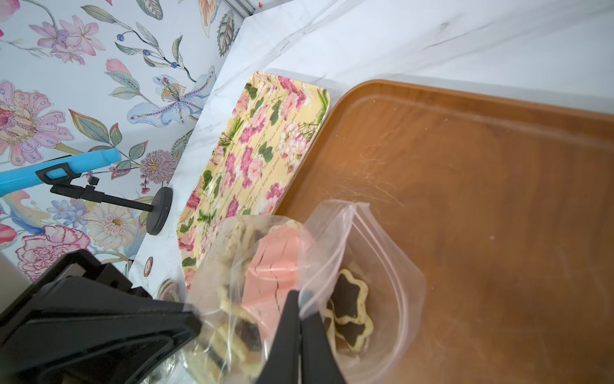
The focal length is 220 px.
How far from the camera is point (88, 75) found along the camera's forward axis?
0.45 meters

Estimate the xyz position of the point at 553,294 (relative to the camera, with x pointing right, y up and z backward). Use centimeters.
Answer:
(10.9, -4.4, -9.2)

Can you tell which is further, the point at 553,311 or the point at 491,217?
the point at 491,217

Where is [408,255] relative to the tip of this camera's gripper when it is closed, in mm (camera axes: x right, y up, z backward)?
(67, 9, -38)

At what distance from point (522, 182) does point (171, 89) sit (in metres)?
0.65

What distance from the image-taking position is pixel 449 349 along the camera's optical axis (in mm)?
109

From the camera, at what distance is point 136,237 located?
0.63 metres

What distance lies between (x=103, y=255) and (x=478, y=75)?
0.84 meters

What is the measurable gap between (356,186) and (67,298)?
18.3 cm

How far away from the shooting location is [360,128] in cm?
18.6

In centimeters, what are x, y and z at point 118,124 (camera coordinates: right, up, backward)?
(-43.1, 13.0, -50.9)

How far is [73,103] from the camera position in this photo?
454mm

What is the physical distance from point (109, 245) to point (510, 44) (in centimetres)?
83.9

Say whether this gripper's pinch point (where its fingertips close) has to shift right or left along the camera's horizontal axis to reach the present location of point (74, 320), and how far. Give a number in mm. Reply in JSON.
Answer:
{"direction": "left", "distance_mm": 108}

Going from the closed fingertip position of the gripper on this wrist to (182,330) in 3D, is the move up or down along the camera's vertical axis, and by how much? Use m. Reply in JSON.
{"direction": "down", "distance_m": 0.018}

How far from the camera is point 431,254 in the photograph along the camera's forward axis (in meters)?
0.13

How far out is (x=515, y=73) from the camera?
0.412 feet

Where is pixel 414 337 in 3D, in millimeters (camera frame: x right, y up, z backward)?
(64, -80, -120)

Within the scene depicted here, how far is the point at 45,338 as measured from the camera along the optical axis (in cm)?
9.7

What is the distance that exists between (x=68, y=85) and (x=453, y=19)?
0.66m

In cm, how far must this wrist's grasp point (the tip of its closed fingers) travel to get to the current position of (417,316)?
7.3

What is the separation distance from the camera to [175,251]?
40.6cm

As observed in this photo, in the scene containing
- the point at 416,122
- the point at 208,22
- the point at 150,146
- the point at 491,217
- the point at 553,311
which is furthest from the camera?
the point at 150,146

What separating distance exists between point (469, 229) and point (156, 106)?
0.65 metres

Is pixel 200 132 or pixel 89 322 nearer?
pixel 89 322

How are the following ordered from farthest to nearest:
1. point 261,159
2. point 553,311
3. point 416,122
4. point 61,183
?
point 61,183, point 261,159, point 416,122, point 553,311

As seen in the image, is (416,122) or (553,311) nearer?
(553,311)
